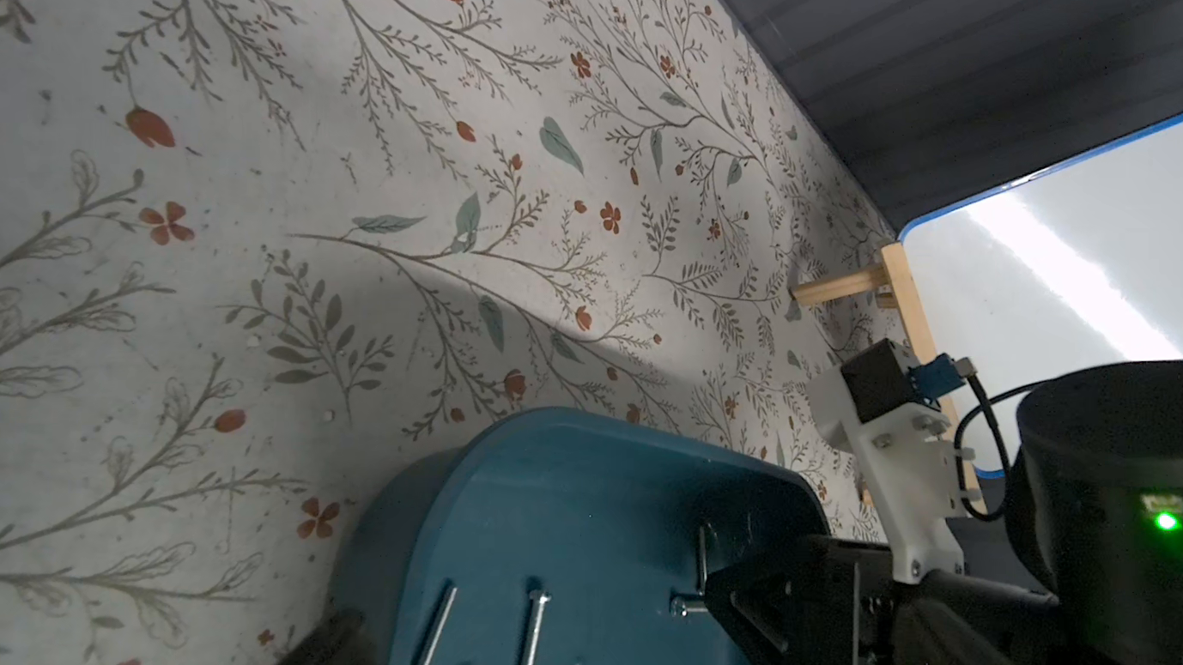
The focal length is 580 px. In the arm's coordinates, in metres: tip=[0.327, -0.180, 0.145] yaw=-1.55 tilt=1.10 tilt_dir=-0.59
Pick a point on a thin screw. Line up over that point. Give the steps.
Thin screw: pixel (445, 606)
Going straight down, the gripper lands at: (315, 590)
Offset right in the picture ≈ 0.042 m
Offset up in the picture ≈ -0.007 m
Picture right, in the arm's axes = (cos(yaw), sin(yaw)) = (cos(-1.55), sin(-1.55)) = (0.021, -1.000)
Picture up, in the arm's axes = (-sin(yaw), cos(yaw)) = (1.000, 0.021)
Move = offset right * picture right + offset up * picture up = 0.042 * (0.021, -1.000) + (-0.007) * (1.000, 0.021) = (-0.006, -0.042) m
New position = tip + move = (0.327, -0.180) + (-0.006, -0.042) = (0.321, -0.222) m
Distance to move = sqrt((-0.006)^2 + (-0.042)^2) = 0.042 m
Lined up before moving (within 0.02 m)? 0.042 >= 0.02, so no
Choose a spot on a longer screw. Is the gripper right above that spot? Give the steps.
Longer screw: pixel (536, 595)
Going straight down, the gripper lands at: (315, 590)
Offset right in the picture ≈ 0.082 m
Offset up in the picture ≈ -0.007 m
Picture right, in the arm's axes = (cos(yaw), sin(yaw)) = (cos(-1.55), sin(-1.55)) = (0.021, -1.000)
Picture up, in the arm's axes = (-sin(yaw), cos(yaw)) = (1.000, 0.021)
Move = offset right * picture right + offset up * picture up = 0.082 * (0.021, -1.000) + (-0.007) * (1.000, 0.021) = (-0.005, -0.082) m
New position = tip + move = (0.327, -0.180) + (-0.005, -0.082) = (0.322, -0.262) m
Distance to move = sqrt((-0.005)^2 + (-0.082)^2) = 0.082 m
Lined up (within 0.02 m)? 0.082 >= 0.02, so no
